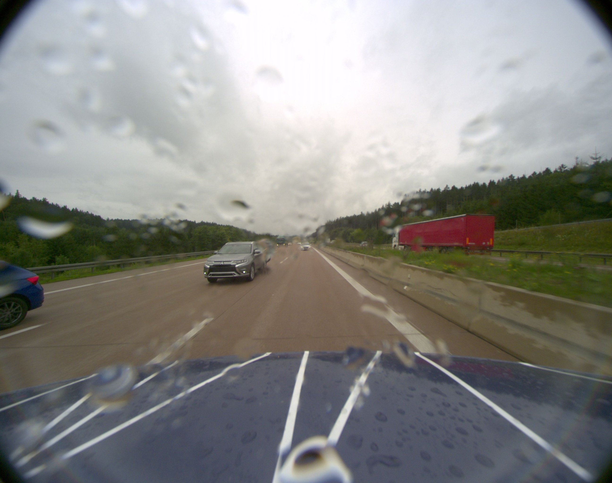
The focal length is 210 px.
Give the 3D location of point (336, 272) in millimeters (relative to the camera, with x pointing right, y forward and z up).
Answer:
(1550, 11371, -1484)

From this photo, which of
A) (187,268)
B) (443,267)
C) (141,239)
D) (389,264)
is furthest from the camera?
(141,239)

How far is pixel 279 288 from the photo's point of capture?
7909mm

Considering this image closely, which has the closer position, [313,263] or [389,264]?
[389,264]

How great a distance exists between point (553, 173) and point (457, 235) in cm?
3836

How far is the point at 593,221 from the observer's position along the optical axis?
2260 cm

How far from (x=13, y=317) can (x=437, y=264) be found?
1076 cm

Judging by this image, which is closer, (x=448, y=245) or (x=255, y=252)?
(x=255, y=252)

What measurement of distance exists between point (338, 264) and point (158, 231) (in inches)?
3069

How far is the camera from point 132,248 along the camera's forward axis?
64.8m

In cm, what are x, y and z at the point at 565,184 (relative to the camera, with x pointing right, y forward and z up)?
(3730, 3105, 865)

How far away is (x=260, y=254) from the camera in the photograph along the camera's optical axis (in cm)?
973

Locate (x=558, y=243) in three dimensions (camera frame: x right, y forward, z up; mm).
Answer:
(26365, 22523, 25)

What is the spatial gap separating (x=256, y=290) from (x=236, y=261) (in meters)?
1.47

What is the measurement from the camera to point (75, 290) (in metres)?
8.74

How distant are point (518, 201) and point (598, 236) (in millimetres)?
21786

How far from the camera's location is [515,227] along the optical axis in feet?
56.4

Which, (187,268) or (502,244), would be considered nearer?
(187,268)

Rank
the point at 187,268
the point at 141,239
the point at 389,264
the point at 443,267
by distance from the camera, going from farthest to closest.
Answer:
1. the point at 141,239
2. the point at 187,268
3. the point at 389,264
4. the point at 443,267

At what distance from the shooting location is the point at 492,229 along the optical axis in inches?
669

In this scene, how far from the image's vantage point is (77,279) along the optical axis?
1161 centimetres

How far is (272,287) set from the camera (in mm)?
8051

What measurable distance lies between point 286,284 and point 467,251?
18326 mm
